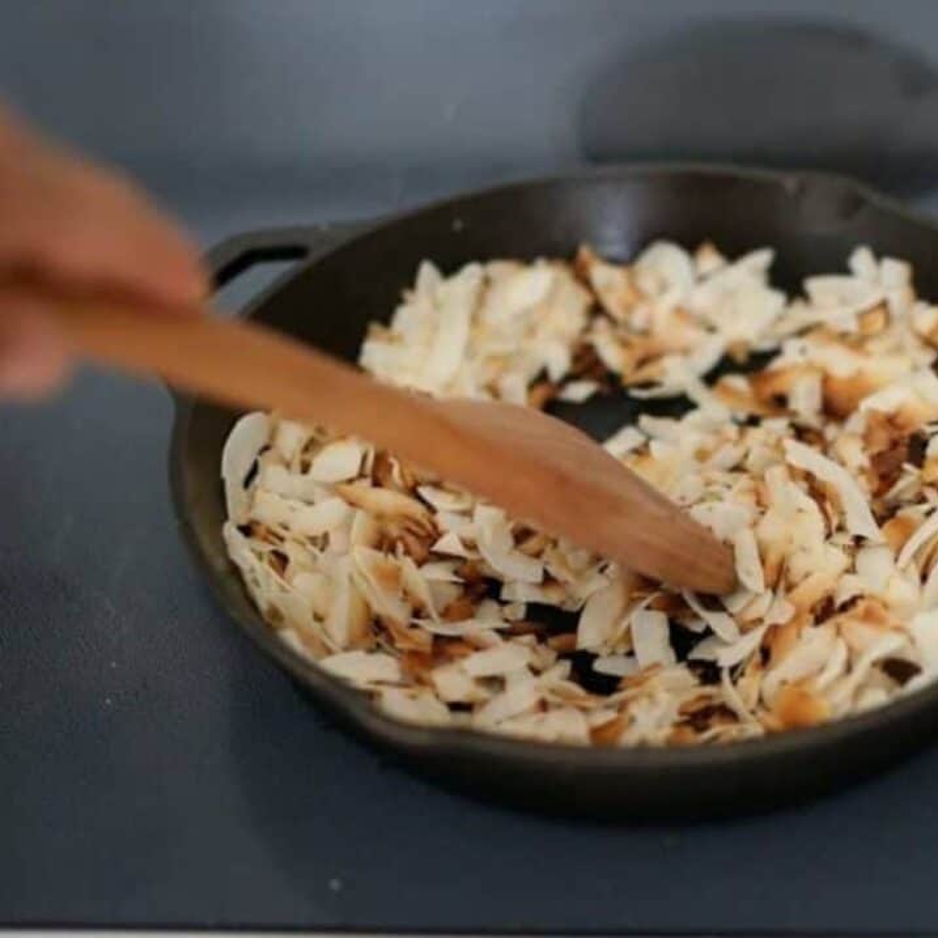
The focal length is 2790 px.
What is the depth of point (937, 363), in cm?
91.4
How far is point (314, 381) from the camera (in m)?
0.683
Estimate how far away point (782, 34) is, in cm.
108.5
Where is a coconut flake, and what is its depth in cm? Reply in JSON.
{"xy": [840, 484], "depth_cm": 85.9}
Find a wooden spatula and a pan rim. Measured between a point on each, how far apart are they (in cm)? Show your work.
Wooden spatula: at (424, 437), depth ≈ 72.3 cm
Pan rim: at (699, 752), depth ≈ 72.4 cm
Gap across the image ≈ 10.8 cm
Depth gap = 72.4 - 72.3 = 0.1 cm
Straight-line distance = sqrt(gap across the image^2 + depth gap^2) = sqrt(10.8^2 + 0.1^2) = 10.8 cm
